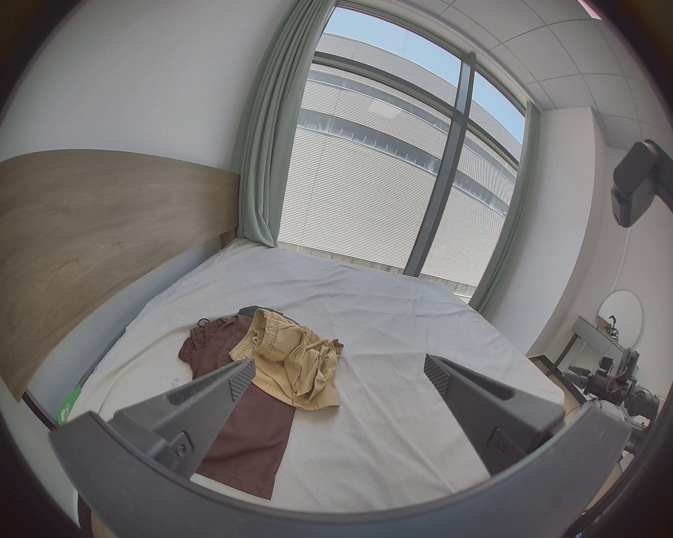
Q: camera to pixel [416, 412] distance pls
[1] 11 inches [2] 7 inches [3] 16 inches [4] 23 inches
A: [3]
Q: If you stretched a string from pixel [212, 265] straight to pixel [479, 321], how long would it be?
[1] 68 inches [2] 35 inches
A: [1]
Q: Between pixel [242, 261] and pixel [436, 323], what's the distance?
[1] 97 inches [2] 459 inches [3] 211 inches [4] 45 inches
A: [4]
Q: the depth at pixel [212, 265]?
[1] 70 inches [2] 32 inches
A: [2]
